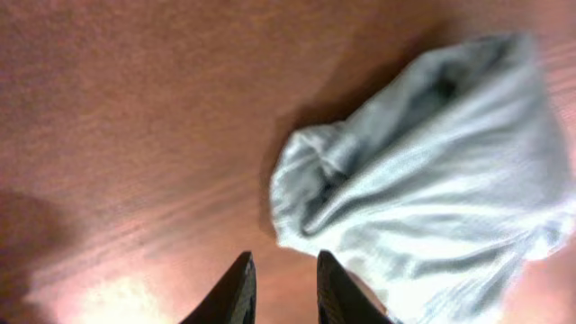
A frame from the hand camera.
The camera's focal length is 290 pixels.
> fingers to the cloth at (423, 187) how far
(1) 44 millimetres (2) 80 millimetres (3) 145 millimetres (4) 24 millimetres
3
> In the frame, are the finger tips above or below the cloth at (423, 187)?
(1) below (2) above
1
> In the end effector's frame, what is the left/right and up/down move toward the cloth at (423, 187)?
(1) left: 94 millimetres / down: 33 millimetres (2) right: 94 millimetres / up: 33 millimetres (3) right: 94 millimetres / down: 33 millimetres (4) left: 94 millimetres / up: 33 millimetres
3
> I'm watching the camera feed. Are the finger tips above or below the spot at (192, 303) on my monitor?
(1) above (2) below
1
